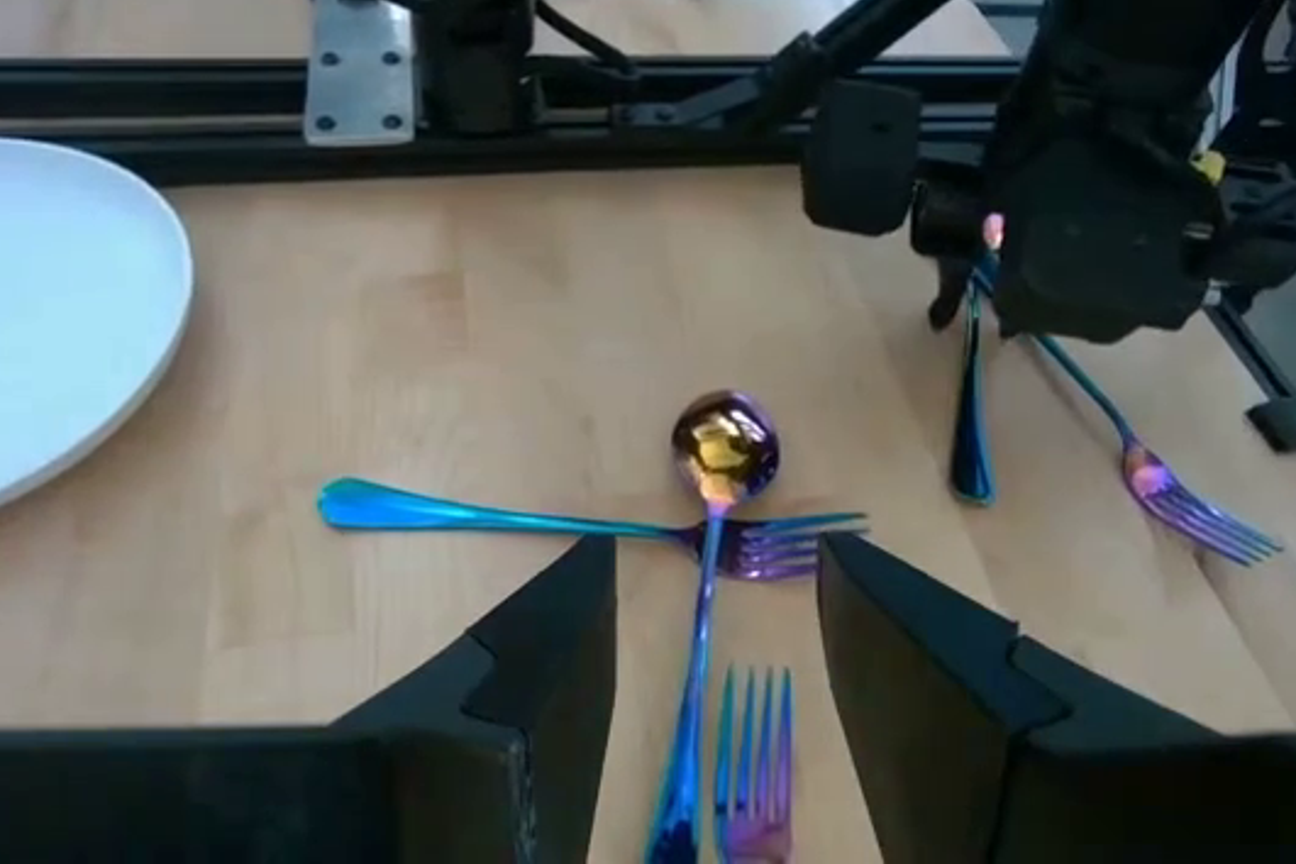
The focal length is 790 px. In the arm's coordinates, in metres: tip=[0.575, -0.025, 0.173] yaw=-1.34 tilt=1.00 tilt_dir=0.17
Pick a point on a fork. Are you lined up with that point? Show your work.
Fork: pixel (755, 743)
Where the gripper would land if it went straight down: (644, 826)
Offset right in the image: about 0.036 m
Offset up in the image: about 0.026 m
Image right, in the arm's axes = (cos(yaw), sin(yaw)) = (cos(-1.34), sin(-1.34)) = (0.229, -0.973)
Image up, in the arm's axes = (-sin(yaw), cos(yaw)) = (0.973, 0.229)
Move = offset right * image right + offset up * image up = 0.036 * (0.229, -0.973) + 0.026 * (0.973, 0.229) = (0.034, -0.029) m
New position = tip + move = (0.575, -0.025) + (0.034, -0.029) = (0.609, -0.054) m
Length of the move = sqrt(0.034^2 + (-0.029)^2) = 0.045 m
Lined up (within 0.02 m)? 0.045 >= 0.02, so no
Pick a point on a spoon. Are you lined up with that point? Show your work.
Spoon: pixel (706, 572)
Where the gripper would land if it went straight down: (644, 826)
Offset right in the image: about 0.021 m
Offset up in the image: about 0.084 m
Image right, in the arm's axes = (cos(yaw), sin(yaw)) = (cos(-1.34), sin(-1.34)) = (0.229, -0.973)
Image up, in the arm's axes = (-sin(yaw), cos(yaw)) = (0.973, 0.229)
Move = offset right * image right + offset up * image up = 0.021 * (0.229, -0.973) + 0.084 * (0.973, 0.229) = (0.087, -0.001) m
New position = tip + move = (0.575, -0.025) + (0.087, -0.001) = (0.662, -0.026) m
Length of the move = sqrt(0.087^2 + (-0.001)^2) = 0.087 m
Lined up (within 0.02 m)? 0.087 >= 0.02, so no
